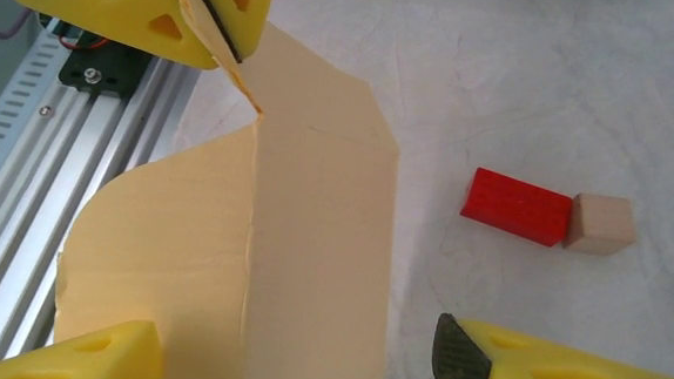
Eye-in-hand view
Was the camera aimed too far left to have the small wooden cube at pixel [601, 222] centred?
=> yes
Someone sees this photo reflected in a mirror. Which half, left or right, should they look at to find the small wooden cube at pixel [601, 222]?
=> left
